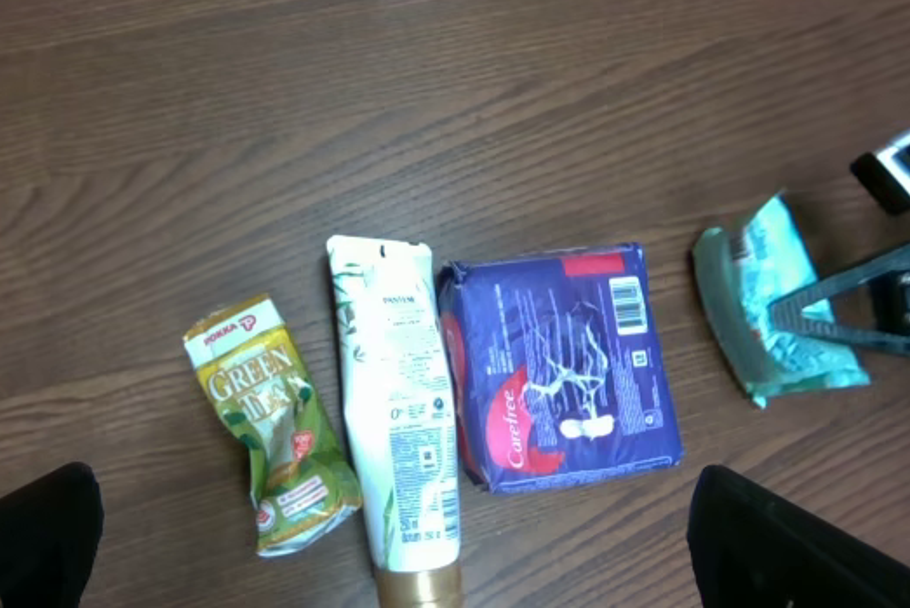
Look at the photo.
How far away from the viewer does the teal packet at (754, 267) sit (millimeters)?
346 mm.

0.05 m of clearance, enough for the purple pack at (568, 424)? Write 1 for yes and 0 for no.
0

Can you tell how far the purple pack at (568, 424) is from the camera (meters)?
Somewhere near 0.306 m.

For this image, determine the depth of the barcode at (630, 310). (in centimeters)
Roughly 31.9 cm.

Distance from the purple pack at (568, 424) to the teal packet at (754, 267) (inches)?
Estimated: 6.3 in.

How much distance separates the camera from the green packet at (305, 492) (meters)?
Estimated at 0.281 m.

